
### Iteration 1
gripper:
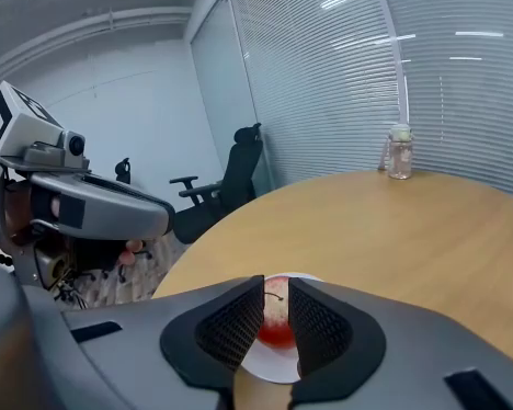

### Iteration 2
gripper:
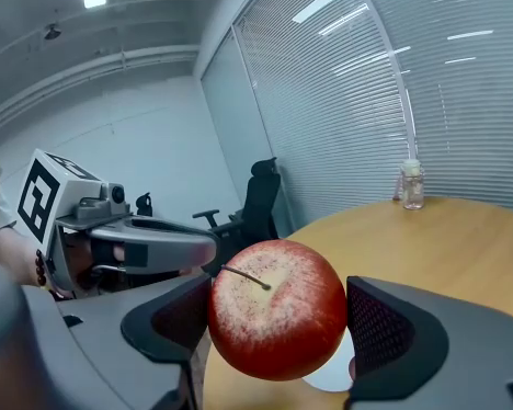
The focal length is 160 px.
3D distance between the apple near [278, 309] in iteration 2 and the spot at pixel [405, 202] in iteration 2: 0.7 metres
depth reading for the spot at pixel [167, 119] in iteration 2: 1.9 metres
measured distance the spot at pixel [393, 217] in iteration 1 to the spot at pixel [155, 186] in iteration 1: 2.3 metres
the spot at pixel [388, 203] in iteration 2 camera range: 0.6 metres
